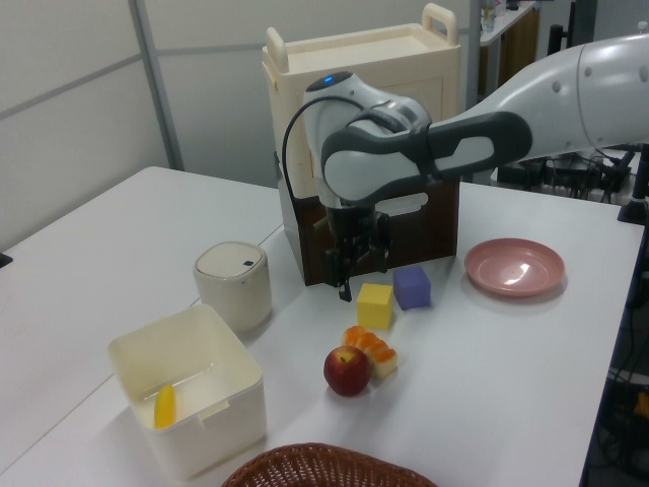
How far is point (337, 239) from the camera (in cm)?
94.7
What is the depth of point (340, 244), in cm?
94.7
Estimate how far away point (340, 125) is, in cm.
83.2
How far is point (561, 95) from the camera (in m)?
0.633
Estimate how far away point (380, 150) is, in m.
0.718
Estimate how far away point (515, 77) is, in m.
0.676
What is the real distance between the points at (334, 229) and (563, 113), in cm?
40.0
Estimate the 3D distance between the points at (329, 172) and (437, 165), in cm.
13.6
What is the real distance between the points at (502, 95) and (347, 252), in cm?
36.9
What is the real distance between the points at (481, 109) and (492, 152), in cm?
4.9
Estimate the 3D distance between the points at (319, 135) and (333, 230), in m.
0.164
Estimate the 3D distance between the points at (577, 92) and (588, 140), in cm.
5.4
